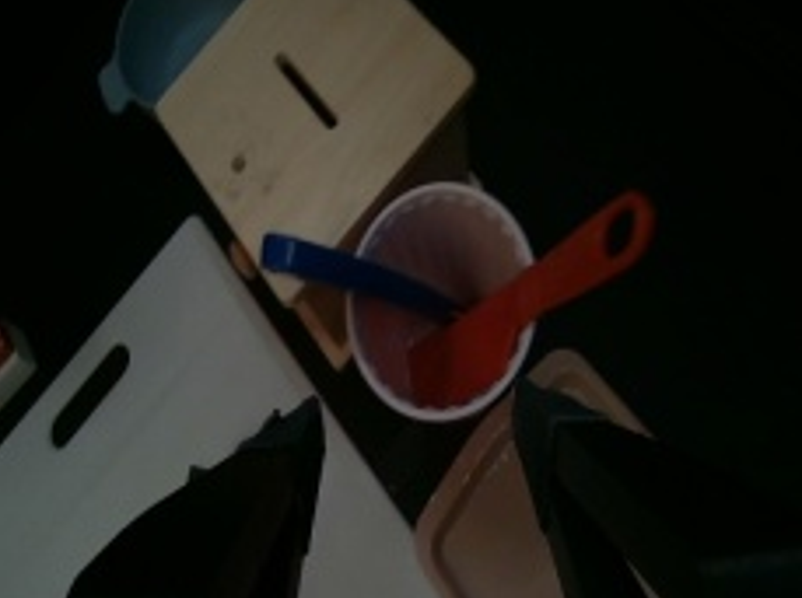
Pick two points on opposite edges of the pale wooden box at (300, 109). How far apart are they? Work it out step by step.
Physical size ≈ 14.9 cm
Edges: (222, 29), (388, 199)
Size in pixels = √((388 − 222)² + (199 − 29)²) = 238 px
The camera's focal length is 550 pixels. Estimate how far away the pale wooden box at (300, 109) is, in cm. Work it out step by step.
Distance = focal length × physical size / size in pixels = 550 × 14.9 / 238 = 34.4 cm
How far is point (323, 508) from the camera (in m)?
0.377
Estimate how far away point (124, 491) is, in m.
0.403
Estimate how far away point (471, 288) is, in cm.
35.2
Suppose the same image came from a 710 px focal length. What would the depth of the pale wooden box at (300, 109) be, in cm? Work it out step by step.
Distance = focal length × physical size / size in pixels = 710 × 14.9 / 238 = 44.4 cm
